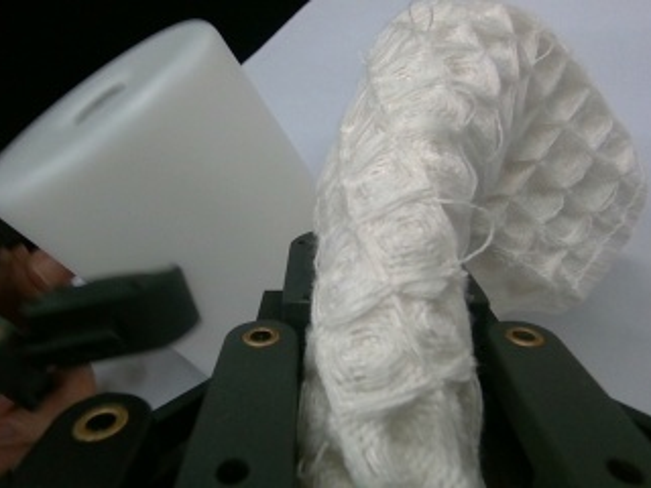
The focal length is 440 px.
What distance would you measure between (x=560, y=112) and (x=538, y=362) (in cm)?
5.8

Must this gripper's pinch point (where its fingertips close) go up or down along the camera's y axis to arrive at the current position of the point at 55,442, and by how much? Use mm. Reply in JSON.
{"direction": "down", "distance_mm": 18}

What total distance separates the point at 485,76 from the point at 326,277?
0.047 meters

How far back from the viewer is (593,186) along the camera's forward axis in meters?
0.102

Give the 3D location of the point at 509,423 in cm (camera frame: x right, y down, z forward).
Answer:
(2.7, 2.7, 6.5)

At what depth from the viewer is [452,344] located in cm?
6.3

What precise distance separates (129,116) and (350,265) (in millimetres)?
87

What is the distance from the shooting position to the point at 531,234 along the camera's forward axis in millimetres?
103

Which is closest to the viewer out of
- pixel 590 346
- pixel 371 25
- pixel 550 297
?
pixel 550 297

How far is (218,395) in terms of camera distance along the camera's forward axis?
0.198ft

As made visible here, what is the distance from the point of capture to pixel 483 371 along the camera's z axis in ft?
0.245

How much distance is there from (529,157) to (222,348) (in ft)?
0.251

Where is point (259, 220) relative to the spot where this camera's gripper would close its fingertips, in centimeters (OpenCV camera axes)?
(-3.3, -1.5, 4.3)

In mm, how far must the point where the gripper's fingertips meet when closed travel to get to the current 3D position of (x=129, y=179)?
73

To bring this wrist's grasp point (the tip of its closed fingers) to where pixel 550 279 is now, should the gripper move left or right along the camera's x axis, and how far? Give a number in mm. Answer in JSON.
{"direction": "right", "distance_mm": 44}

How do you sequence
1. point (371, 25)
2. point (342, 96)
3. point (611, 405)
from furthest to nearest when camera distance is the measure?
point (371, 25) → point (342, 96) → point (611, 405)

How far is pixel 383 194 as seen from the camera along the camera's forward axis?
7.1 cm

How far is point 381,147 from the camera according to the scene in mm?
76

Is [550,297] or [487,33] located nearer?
[487,33]

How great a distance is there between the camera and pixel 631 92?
194 millimetres

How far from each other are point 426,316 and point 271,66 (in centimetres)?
43.6

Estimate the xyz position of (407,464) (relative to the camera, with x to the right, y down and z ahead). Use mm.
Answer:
(11, 29, 58)

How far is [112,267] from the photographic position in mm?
144

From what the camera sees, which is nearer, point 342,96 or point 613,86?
point 613,86

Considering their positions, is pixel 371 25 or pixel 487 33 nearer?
pixel 487 33

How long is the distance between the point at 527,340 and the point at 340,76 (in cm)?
31.8

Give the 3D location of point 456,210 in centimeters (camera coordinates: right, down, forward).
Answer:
(2.1, -0.5, 7.2)
